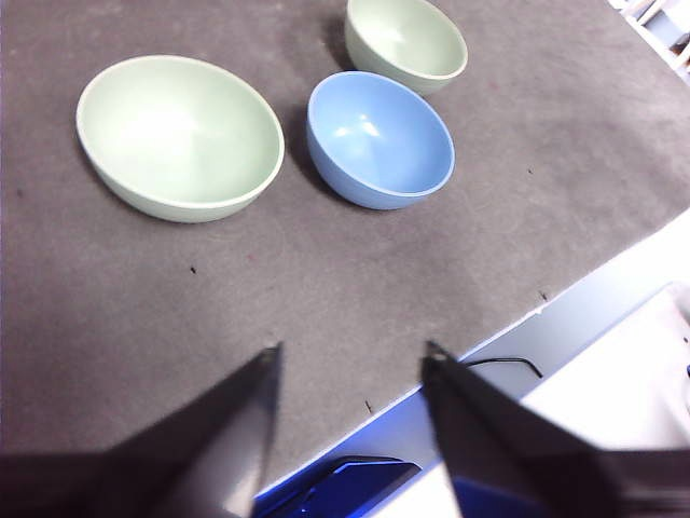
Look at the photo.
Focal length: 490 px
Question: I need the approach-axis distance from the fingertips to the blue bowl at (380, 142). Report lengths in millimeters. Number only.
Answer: 378

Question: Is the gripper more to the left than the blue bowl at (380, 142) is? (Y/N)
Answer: Y.

